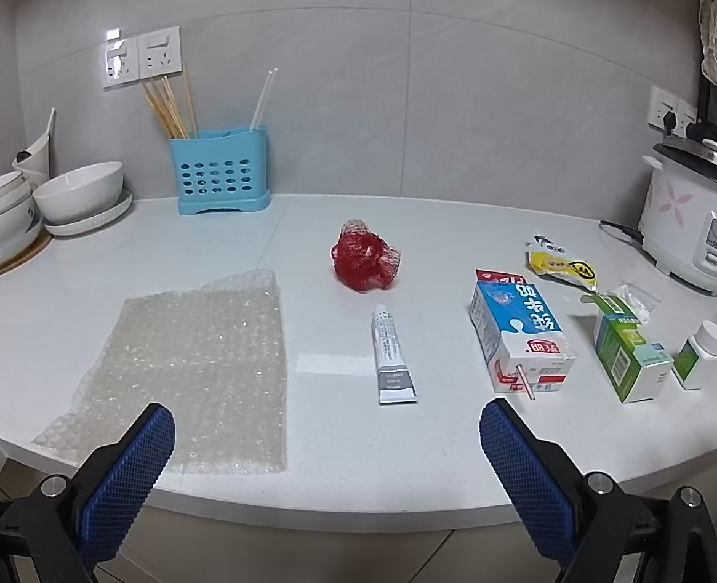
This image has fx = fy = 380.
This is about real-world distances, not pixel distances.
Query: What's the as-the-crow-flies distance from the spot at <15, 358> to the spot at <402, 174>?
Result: Approx. 62.9 centimeters.
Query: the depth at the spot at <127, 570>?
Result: Approx. 39.7 centimeters.
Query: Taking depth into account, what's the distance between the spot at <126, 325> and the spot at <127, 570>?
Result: Approx. 44.1 centimeters.
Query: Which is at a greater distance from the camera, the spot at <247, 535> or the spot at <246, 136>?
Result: The spot at <246, 136>.
